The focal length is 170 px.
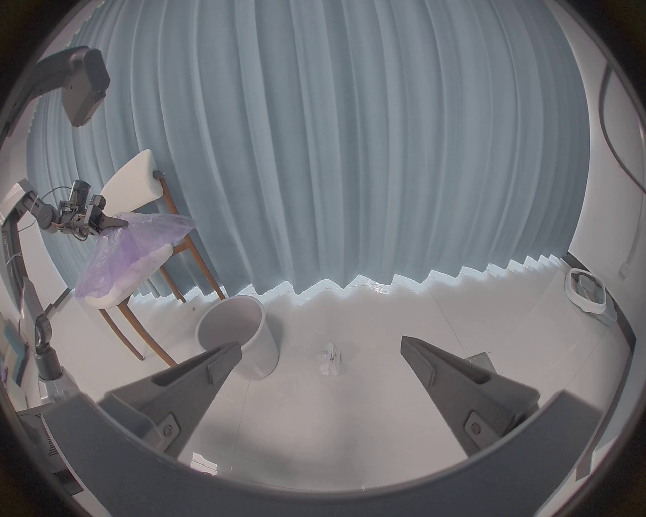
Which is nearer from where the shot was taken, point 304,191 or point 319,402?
point 319,402

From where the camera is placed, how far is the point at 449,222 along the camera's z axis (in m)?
0.687

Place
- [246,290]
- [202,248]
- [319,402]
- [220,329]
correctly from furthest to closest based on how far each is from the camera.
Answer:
[246,290], [202,248], [220,329], [319,402]

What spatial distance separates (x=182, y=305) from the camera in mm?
788

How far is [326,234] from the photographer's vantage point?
715 mm

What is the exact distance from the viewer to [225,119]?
0.454 m

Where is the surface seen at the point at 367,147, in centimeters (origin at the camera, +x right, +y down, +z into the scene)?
(15.0, -37.4, 51.7)

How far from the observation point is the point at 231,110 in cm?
44.2

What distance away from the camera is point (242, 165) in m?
0.561

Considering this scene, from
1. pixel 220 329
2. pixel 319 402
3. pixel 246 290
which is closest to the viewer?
pixel 319 402

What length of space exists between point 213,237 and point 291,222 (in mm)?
363

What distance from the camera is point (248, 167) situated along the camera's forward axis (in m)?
0.571

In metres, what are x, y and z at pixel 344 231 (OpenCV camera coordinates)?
(0.088, -0.115, 0.696)

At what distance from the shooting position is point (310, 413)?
41.9cm

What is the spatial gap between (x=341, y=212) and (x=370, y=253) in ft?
0.790

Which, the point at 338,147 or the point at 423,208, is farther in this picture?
the point at 423,208

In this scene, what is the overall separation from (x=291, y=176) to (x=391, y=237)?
1.557 ft

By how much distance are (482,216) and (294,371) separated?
1083 mm

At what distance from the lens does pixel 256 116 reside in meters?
0.456

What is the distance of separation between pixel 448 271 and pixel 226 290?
120.0 centimetres

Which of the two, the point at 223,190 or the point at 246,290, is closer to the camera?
the point at 223,190

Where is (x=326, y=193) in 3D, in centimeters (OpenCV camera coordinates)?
(1.3, -24.2, 61.1)

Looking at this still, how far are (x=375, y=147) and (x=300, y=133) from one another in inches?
10.19
